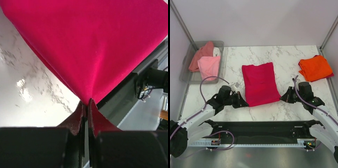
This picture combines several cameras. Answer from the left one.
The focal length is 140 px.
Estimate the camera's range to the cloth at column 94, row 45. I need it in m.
0.149
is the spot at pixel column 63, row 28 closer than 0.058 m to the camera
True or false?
false
